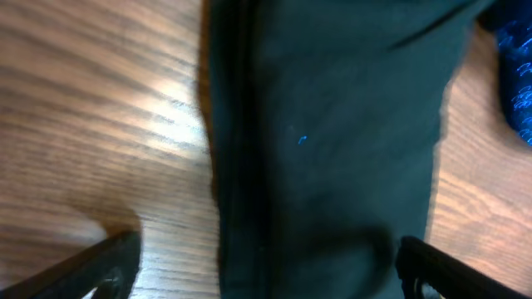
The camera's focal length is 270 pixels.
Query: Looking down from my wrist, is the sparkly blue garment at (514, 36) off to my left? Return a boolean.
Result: false
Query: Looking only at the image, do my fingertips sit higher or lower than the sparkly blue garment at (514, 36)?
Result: lower
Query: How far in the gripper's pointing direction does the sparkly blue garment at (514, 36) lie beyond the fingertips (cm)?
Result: 8.4 cm
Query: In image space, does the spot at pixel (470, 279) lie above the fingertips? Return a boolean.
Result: false
